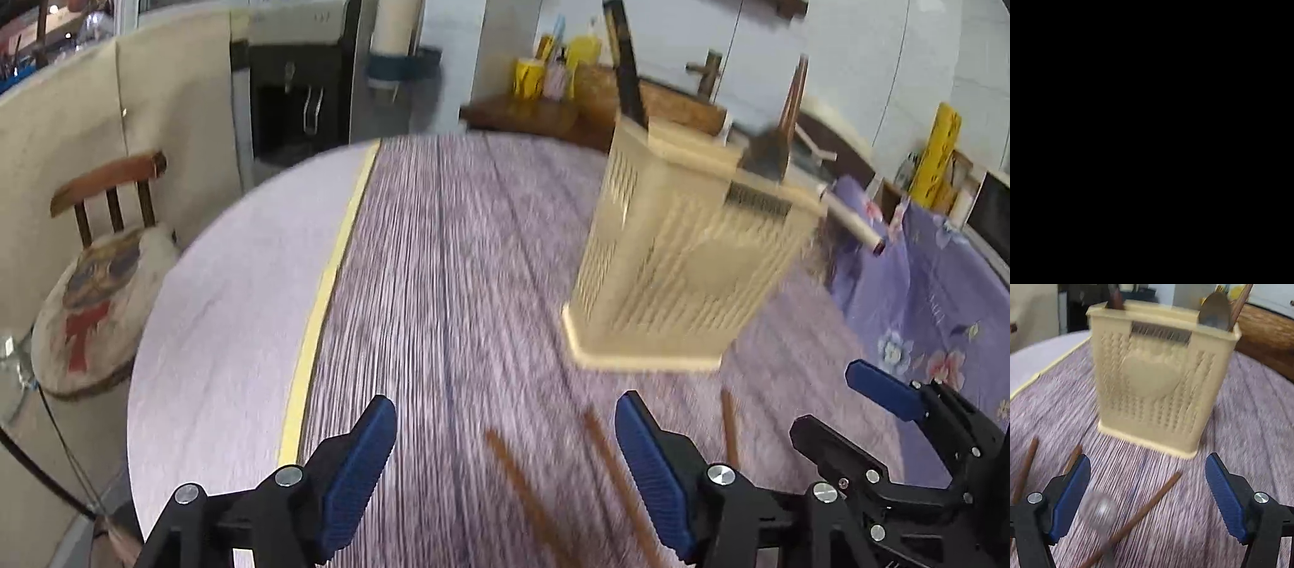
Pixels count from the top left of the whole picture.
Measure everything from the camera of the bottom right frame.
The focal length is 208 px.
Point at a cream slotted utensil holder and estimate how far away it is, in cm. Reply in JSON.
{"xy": [1161, 374], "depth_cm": 19.0}
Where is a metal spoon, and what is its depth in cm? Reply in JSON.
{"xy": [1100, 513], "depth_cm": 17.6}
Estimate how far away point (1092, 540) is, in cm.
15.1
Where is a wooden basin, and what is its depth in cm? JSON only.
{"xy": [1272, 330], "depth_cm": 59.8}
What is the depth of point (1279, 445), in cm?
26.9
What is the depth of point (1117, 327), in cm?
17.9
